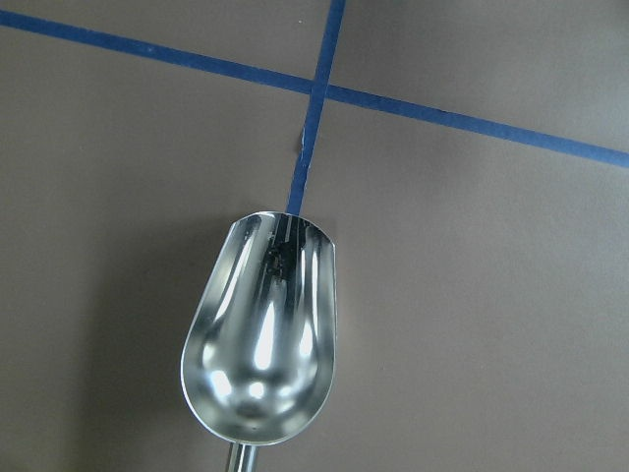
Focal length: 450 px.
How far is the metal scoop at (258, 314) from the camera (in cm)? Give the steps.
Real size ≈ 15.0 cm
Edge pixels: (258, 213), (258, 445)
Apparent size = 445 - 213 = 232 px
Distance = focal length × real size / apparent size = 450 × 15.0 / 232 = 29.1 cm
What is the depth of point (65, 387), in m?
0.327
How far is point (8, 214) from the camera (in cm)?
31.6
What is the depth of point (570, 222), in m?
0.336
